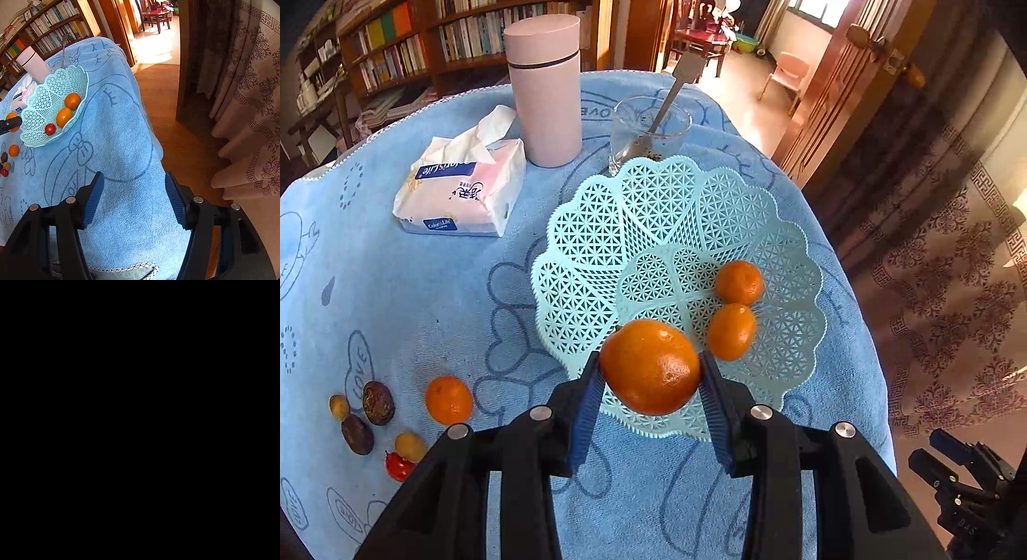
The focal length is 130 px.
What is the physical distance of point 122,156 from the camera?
0.187 metres

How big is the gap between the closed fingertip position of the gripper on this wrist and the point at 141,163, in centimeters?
5.0

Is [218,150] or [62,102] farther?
[218,150]

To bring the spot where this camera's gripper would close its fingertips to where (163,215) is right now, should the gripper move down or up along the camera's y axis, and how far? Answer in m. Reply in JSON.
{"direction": "down", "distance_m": 0.063}

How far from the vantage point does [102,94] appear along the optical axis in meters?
0.247

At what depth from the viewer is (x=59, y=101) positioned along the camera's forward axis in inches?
11.53

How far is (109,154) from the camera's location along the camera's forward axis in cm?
20.0

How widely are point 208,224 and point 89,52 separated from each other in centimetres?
49.0

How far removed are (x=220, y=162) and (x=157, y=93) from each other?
779 millimetres

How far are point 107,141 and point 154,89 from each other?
42.42 inches

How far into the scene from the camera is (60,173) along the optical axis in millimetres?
222

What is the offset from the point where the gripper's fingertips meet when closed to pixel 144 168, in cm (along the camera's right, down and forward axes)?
(1.1, 0.0, 4.6)

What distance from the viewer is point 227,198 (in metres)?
0.616

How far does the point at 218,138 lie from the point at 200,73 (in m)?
0.495

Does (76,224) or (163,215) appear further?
(163,215)

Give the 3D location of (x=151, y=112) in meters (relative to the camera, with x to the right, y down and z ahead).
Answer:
(0.092, -0.224, 1.050)

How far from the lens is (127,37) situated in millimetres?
1061

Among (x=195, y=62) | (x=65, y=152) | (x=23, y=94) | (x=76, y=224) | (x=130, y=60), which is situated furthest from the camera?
(x=130, y=60)

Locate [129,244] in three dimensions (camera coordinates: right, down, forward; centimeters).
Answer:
(-1.3, 15.2, 14.8)

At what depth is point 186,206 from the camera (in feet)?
0.237

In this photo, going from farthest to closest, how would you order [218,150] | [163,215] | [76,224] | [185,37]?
1. [218,150]
2. [185,37]
3. [163,215]
4. [76,224]

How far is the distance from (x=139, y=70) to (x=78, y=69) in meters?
1.243

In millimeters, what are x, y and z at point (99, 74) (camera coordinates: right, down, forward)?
(-98, -161, 288)

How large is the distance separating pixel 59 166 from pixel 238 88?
2.253 ft

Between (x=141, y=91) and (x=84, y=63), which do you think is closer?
(x=84, y=63)

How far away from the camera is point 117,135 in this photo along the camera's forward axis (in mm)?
200

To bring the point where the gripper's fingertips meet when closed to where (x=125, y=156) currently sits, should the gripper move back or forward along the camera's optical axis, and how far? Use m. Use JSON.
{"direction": "forward", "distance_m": 0.056}
